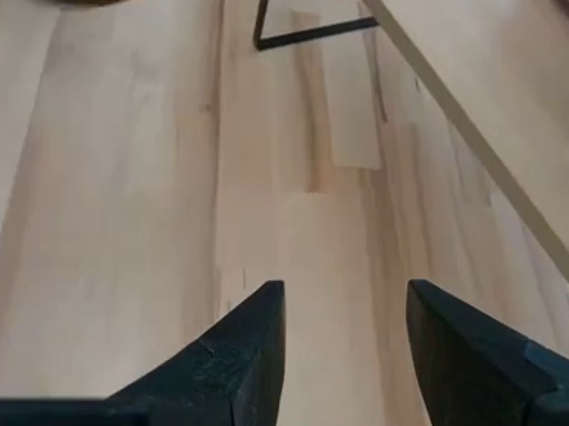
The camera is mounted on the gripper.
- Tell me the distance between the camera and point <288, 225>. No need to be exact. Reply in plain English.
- The camera depth at point <288, 225> is 36 cm.
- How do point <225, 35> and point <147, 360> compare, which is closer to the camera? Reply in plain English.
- Of point <225, 35> and point <147, 360>, the one in front from the camera's view is point <147, 360>.
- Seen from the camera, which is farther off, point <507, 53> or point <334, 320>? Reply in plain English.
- Of point <507, 53> and point <334, 320>, the one sitting further away is point <334, 320>.
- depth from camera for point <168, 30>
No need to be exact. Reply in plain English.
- From the viewpoint of this photo, point <168, 30> is 43 cm away.
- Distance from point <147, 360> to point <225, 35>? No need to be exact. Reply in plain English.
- From point <225, 35> to point <147, 360> it is 29 cm.
